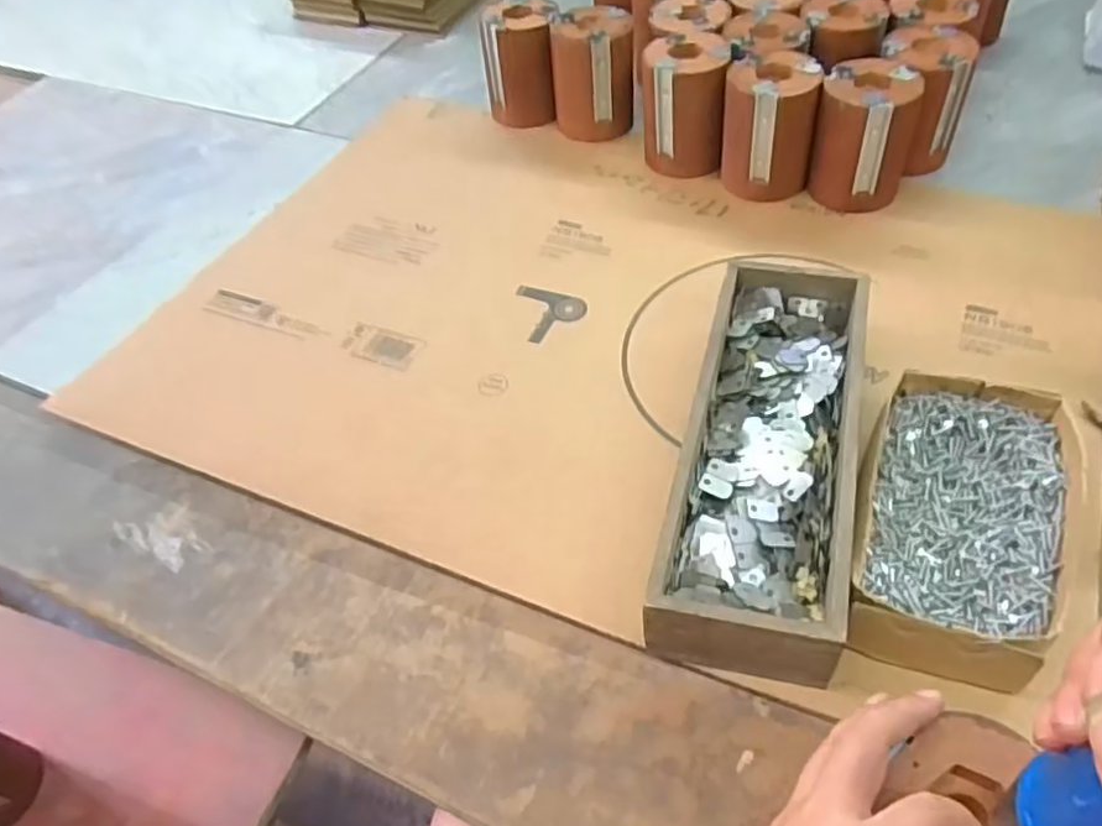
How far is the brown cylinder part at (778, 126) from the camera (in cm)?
67.2
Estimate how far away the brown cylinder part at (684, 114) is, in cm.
70.5
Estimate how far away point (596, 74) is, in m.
0.708
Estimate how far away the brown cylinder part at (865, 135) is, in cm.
64.8
